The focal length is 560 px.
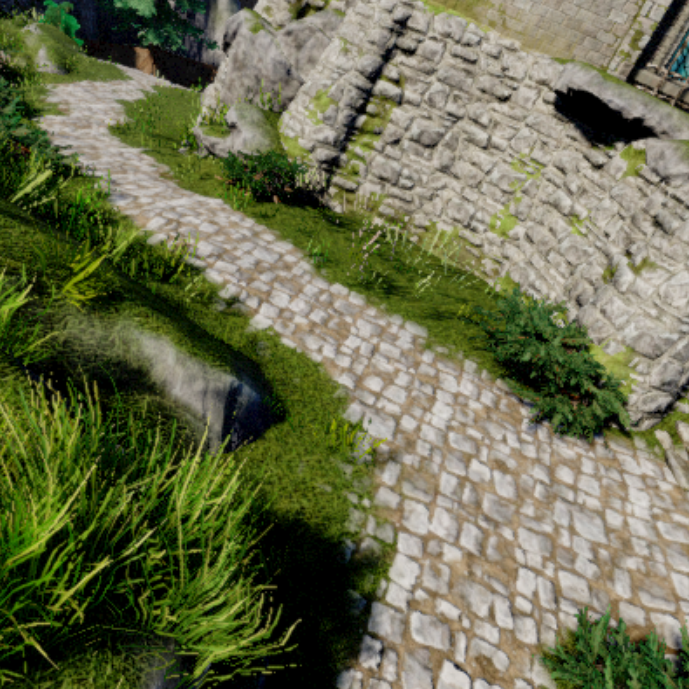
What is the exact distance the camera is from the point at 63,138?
1267cm

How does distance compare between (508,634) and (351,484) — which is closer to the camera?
(508,634)

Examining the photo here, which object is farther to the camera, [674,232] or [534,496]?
[674,232]

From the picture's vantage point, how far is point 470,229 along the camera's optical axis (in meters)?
12.8

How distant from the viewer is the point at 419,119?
507 inches

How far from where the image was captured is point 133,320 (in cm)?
521

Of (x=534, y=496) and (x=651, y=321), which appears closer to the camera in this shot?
(x=534, y=496)

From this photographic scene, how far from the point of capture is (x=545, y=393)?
334 inches

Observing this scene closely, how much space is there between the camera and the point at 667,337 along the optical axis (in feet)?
27.7

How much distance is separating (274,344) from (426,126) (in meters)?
7.73

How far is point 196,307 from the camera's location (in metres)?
7.45

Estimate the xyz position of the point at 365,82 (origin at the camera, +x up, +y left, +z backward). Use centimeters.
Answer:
(563, -41, -1265)

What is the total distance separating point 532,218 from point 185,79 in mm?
22334

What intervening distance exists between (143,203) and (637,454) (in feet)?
29.2

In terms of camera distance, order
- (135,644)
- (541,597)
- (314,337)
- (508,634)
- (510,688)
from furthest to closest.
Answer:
(314,337) → (541,597) → (508,634) → (510,688) → (135,644)

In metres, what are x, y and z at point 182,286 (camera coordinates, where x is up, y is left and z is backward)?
(0.77, 2.27, -7.72)

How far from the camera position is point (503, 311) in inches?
352

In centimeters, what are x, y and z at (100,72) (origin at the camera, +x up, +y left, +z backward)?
(929, 847, -1960)

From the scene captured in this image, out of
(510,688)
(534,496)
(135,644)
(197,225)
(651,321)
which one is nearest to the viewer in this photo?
(135,644)

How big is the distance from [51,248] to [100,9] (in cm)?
3079

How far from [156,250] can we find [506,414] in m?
5.69

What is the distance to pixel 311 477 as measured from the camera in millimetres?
5780

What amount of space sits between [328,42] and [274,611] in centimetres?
1367
